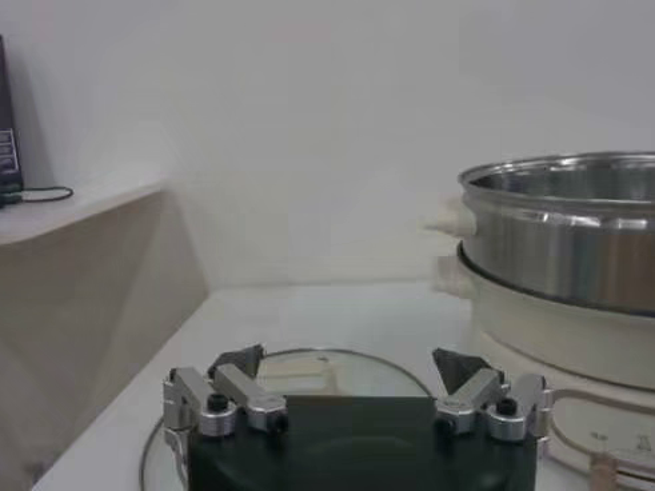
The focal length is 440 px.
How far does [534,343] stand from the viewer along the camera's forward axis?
0.333m

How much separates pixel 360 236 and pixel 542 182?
1.111 feet

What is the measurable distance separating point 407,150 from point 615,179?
0.319 metres

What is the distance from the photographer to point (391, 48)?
0.694 metres

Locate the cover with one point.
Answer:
[306, 362]

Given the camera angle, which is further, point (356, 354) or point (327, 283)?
point (327, 283)

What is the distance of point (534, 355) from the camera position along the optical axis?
1.110ft

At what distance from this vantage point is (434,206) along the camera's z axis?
75.0 centimetres

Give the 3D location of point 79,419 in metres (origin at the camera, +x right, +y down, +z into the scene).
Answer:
(-0.547, 0.383, 0.959)

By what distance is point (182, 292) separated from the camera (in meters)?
0.850

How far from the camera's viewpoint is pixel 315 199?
77.2 centimetres

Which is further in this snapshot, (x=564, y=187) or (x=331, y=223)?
(x=331, y=223)

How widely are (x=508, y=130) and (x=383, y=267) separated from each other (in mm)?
306

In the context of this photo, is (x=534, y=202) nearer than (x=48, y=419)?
Yes

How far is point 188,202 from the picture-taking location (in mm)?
799

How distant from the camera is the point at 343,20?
0.693 metres

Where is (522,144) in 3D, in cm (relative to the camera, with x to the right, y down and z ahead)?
(31.2, -16.1, 70.4)

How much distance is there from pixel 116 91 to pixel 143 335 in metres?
0.464
